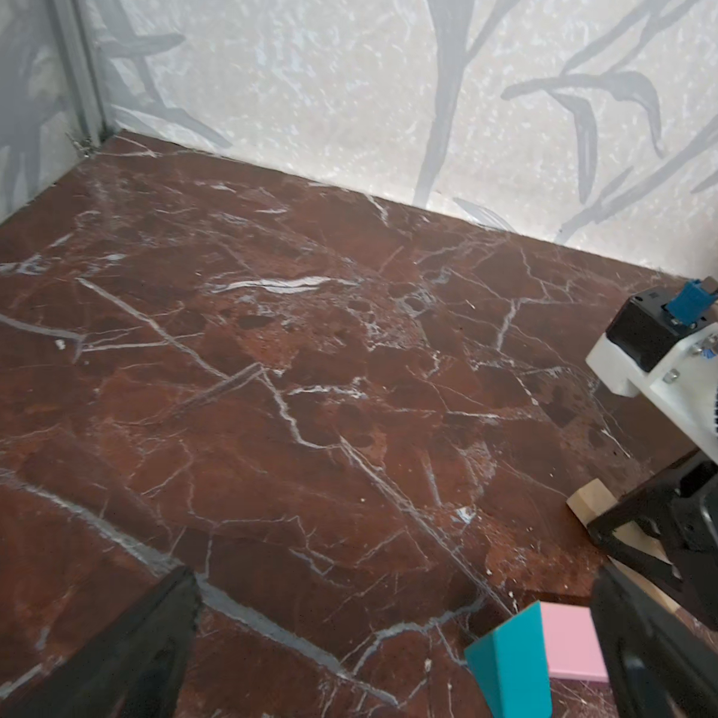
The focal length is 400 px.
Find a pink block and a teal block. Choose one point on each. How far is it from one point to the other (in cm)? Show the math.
Pink block: pixel (574, 656), depth ≈ 20.4 cm
Teal block: pixel (507, 662), depth ≈ 18.2 cm
Difference across the image ≈ 4.3 cm
Depth difference = 20.4 − 18.2 = 2.2 cm
Straight-line distance = √(difference across the image² + depth difference²) = √(4.3² + 2.2²) = 4.8 cm
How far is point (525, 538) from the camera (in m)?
0.254
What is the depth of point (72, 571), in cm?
18.9
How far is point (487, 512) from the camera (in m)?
0.260
